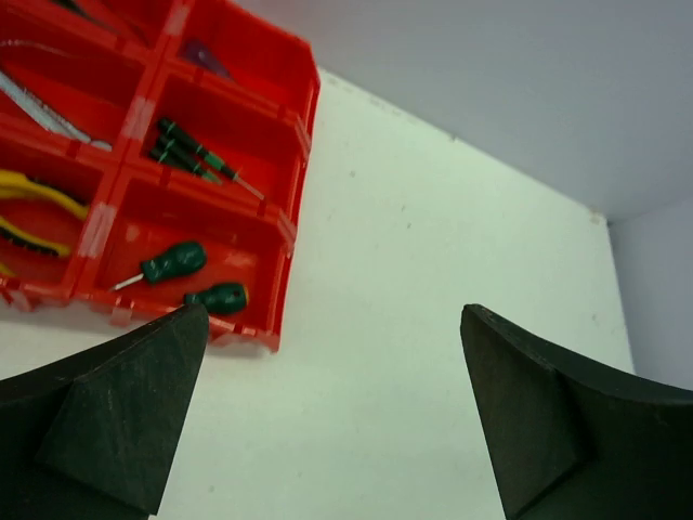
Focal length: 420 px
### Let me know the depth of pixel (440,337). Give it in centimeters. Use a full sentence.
From the viewpoint of this photo, pixel (440,337) is 56.2 cm away.

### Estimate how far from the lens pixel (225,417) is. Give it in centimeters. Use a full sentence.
In this image, the depth of pixel (225,417) is roughly 39.9 cm.

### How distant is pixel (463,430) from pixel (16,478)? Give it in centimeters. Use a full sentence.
The distance from pixel (16,478) to pixel (463,430) is 53.5 cm.

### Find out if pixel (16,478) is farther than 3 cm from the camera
Yep.

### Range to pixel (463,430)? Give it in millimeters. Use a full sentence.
From the lens, pixel (463,430) is about 532 mm away.

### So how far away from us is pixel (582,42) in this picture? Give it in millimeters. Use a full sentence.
The range from the camera to pixel (582,42) is 546 mm.

